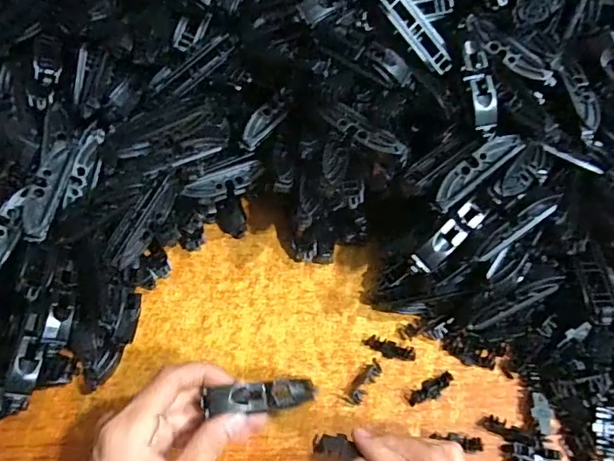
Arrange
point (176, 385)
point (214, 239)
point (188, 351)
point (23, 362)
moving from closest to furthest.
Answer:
point (176, 385) → point (23, 362) → point (188, 351) → point (214, 239)

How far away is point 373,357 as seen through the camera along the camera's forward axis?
354 mm

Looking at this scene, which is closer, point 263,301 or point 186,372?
point 186,372

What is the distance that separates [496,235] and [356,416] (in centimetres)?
15.5

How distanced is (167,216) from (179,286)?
2.49 inches

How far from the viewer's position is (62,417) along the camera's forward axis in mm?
325

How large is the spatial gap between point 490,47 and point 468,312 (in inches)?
7.70

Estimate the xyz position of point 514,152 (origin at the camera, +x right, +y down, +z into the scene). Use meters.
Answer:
(0.140, -0.053, 0.334)

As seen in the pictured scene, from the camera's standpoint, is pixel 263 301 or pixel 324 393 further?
pixel 263 301

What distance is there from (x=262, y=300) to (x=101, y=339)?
0.118m

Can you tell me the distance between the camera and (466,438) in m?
0.321

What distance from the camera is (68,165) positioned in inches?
13.67

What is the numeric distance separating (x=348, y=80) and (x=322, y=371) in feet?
0.685

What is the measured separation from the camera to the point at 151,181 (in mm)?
342

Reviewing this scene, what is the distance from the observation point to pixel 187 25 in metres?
0.371

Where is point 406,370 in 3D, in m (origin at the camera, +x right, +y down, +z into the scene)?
(0.071, 0.100, 0.349)

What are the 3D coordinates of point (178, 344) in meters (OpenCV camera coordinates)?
(-0.095, 0.084, 0.357)

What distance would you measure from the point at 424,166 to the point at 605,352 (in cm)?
17.3

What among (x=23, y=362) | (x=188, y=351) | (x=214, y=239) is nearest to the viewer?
(x=23, y=362)

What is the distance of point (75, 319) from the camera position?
1.069 feet

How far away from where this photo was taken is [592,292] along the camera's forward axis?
1.078 ft

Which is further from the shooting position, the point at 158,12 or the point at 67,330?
the point at 158,12

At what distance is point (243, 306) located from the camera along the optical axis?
375 millimetres
